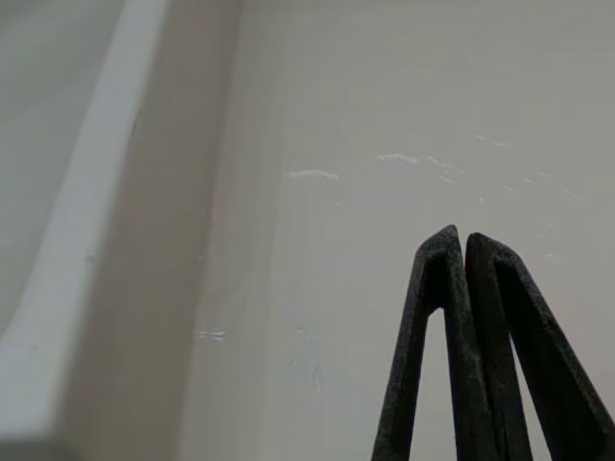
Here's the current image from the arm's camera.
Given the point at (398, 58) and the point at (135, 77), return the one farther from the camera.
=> the point at (398, 58)
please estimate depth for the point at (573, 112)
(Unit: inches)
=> 10.6 inches
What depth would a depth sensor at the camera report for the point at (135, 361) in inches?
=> 7.2 inches
